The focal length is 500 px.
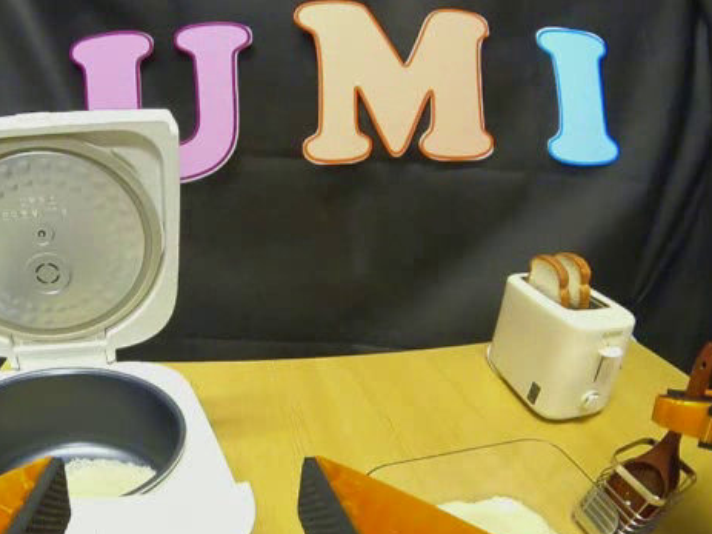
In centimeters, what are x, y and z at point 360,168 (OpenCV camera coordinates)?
(1.2, -17.7, 78.0)

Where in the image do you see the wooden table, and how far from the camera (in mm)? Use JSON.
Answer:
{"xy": [346, 400], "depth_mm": 653}

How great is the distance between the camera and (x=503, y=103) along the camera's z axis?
31.21 inches

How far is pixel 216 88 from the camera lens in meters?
0.690

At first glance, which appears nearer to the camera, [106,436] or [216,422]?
[106,436]

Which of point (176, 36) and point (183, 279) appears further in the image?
point (183, 279)

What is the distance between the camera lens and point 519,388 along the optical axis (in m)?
0.681

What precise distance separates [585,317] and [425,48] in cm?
51.6

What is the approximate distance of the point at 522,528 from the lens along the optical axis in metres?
0.376

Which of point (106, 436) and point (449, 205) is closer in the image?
point (106, 436)

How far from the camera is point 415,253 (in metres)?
0.848

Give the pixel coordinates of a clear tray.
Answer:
[485, 470]

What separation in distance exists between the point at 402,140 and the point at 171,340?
0.547m

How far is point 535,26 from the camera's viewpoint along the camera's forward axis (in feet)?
2.472

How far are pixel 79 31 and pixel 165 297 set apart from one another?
0.589m

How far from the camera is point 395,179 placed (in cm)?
79.9

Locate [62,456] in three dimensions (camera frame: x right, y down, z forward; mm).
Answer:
(-257, 208, 365)

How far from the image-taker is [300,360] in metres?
0.752

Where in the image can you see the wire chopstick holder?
[631,508]

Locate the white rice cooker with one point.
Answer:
(85, 523)

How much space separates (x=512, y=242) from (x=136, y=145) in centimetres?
70.8
